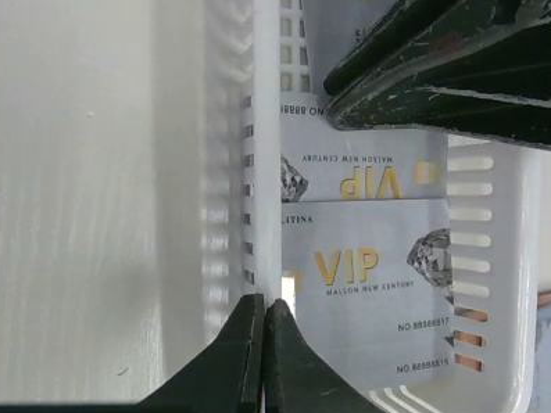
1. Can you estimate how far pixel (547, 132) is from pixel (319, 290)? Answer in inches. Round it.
Around 3in, point to point.
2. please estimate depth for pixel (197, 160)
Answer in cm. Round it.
Estimated at 18cm.
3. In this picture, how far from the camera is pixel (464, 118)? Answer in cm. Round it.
Somewhere near 18cm.
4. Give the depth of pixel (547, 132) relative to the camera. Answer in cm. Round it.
Somewhere near 17cm.
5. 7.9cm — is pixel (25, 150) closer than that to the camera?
Nope.
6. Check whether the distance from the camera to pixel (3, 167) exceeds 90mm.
Yep.
